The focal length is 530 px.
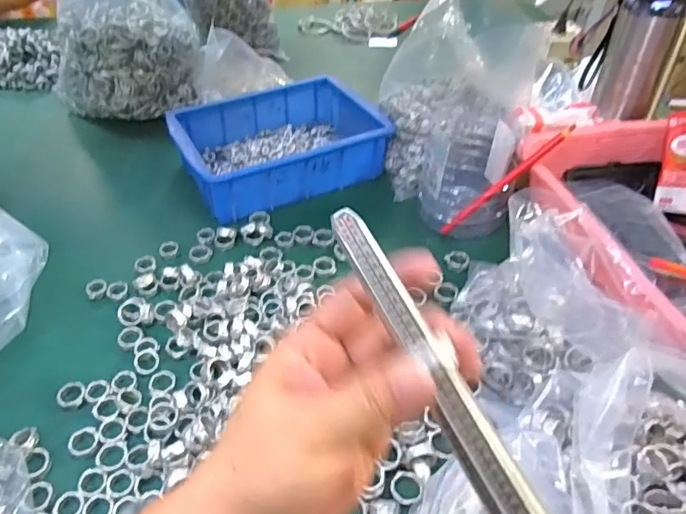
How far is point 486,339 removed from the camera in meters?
0.449

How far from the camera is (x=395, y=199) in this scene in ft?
2.133

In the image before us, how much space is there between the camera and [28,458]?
380 mm

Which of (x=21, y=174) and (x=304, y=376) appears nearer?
(x=304, y=376)

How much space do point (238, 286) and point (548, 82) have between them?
50.5 cm

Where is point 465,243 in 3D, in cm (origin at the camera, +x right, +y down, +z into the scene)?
(13.3, -1.5, 59.1)

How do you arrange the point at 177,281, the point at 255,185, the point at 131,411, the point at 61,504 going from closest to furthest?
the point at 61,504
the point at 131,411
the point at 177,281
the point at 255,185

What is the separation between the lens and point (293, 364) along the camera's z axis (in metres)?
0.222

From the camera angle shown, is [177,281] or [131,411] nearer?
[131,411]

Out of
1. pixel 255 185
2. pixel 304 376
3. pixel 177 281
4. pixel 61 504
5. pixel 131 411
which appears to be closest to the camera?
pixel 304 376

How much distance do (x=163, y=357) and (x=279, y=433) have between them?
29.8 cm

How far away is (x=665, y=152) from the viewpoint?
600 millimetres

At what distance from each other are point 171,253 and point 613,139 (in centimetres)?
51.0

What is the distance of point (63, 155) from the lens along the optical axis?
2.315ft

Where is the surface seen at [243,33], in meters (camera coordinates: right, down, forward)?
(-0.171, -0.385, 0.901)

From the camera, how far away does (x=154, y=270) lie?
1.774 feet

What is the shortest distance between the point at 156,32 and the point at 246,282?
0.411m

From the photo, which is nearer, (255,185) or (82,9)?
(255,185)

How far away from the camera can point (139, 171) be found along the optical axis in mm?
701

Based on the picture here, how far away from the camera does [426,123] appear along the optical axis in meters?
0.630

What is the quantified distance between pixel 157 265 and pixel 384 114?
325 millimetres

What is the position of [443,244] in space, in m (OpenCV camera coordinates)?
(0.109, -0.014, 0.592)

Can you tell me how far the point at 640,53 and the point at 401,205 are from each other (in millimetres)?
310
